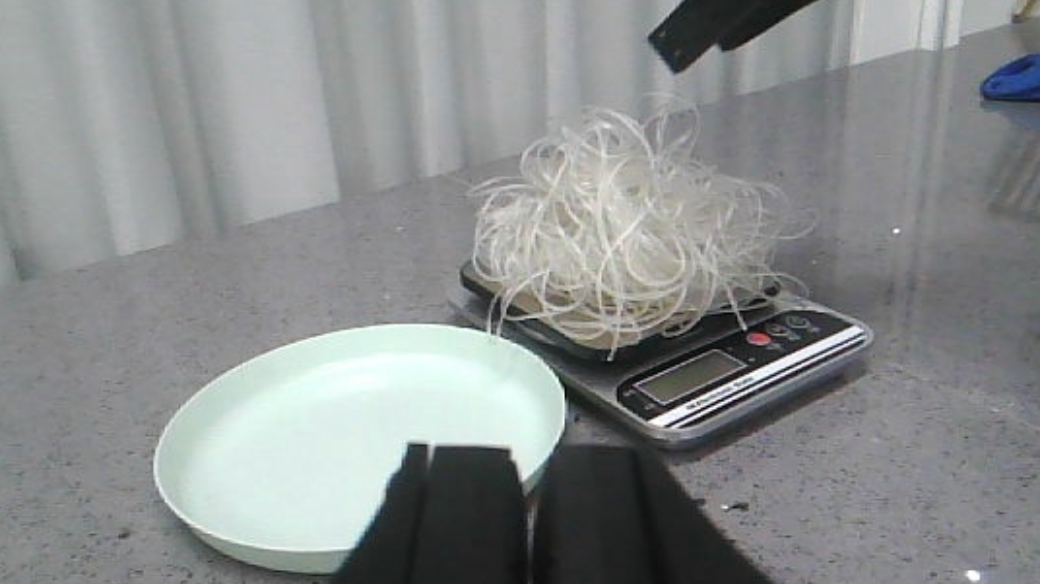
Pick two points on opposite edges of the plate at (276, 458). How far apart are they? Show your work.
Actual span ≈ 17.7 cm
Edges: (176, 513), (539, 360)
Span in the image = √((539 − 176)² + (513 − 360)²) = 394 px
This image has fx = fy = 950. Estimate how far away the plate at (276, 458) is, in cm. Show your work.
Distance = focal length × actual span ÷ span in the image = 950 × 17.7 ÷ 394 = 42.7 cm
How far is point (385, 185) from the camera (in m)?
0.854
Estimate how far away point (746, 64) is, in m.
1.045
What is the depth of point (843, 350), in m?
0.468
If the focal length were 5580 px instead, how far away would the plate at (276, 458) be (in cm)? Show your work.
Distance = focal length × actual span ÷ span in the image = 5580 × 17.7 ÷ 394 = 250.7 cm
